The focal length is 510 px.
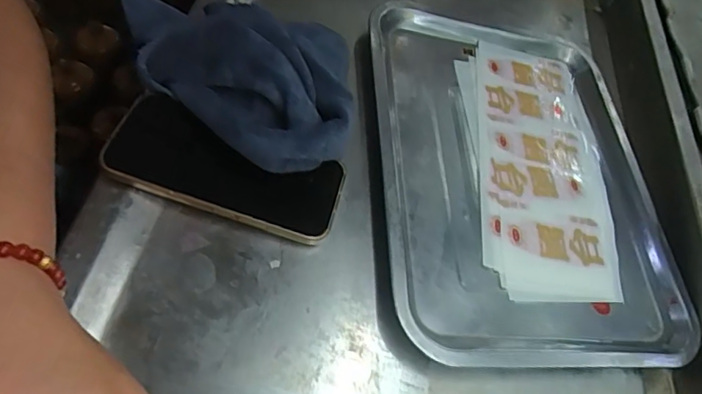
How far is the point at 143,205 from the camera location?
0.348m

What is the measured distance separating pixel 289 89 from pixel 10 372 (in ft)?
0.784

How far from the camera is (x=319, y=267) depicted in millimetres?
358

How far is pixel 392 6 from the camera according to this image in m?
0.491

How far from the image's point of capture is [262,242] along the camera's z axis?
1.158ft

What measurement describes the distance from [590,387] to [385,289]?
0.566 feet

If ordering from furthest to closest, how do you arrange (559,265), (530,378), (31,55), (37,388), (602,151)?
(602,151)
(559,265)
(530,378)
(31,55)
(37,388)

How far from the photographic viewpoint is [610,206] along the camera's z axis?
0.459 metres

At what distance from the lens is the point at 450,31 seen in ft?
1.705

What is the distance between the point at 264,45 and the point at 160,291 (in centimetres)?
18.2

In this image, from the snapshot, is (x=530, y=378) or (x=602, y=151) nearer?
(x=530, y=378)

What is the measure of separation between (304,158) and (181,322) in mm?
129

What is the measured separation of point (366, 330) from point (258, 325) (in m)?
0.071

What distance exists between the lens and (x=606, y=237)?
0.442m

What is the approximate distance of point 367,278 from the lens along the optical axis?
0.359 m

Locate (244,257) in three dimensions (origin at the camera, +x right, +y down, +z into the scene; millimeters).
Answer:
(-71, 41, 344)

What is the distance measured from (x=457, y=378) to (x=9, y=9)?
1.188ft

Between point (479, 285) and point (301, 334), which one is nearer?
point (301, 334)

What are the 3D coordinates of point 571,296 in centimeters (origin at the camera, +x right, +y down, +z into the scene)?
(17.7, 8.0, 39.7)

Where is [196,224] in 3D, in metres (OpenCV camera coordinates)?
(-0.104, 0.019, 0.348)

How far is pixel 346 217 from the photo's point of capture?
383mm

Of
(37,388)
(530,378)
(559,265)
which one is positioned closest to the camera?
(37,388)

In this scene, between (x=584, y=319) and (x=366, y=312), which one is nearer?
(x=366, y=312)
